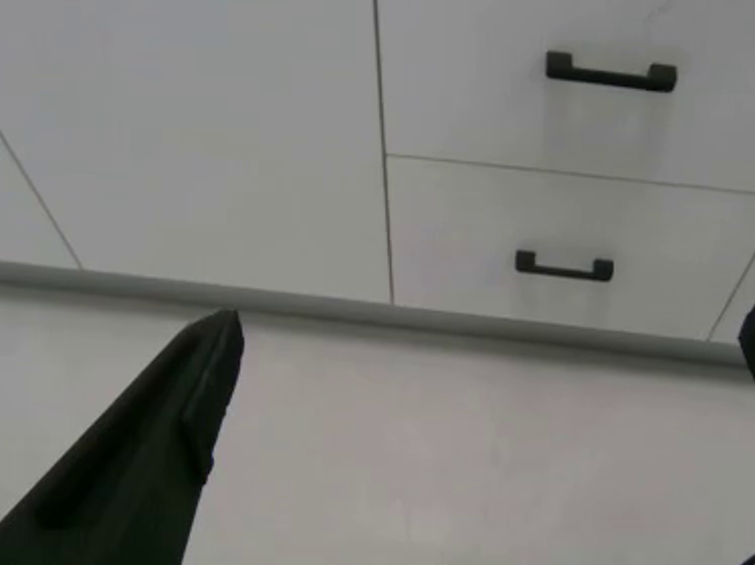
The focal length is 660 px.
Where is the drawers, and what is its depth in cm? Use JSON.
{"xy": [584, 220], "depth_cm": 62.7}
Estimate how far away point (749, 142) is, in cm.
54.6
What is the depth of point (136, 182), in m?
0.660
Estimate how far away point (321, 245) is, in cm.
69.2
